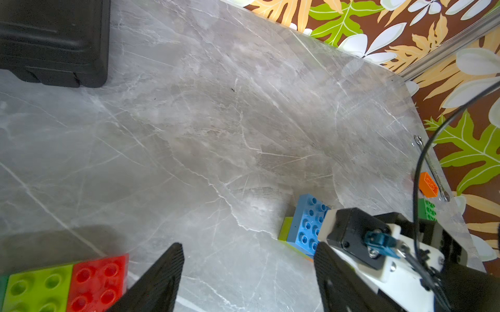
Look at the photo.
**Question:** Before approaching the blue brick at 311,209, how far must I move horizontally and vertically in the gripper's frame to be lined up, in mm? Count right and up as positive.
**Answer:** [80, -74]

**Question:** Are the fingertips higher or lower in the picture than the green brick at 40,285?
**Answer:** Higher

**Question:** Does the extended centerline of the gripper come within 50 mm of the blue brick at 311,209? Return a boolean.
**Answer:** False

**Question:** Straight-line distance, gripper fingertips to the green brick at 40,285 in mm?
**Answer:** 145

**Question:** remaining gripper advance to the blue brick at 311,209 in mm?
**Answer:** 108

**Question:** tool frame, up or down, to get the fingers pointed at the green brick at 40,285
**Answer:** down

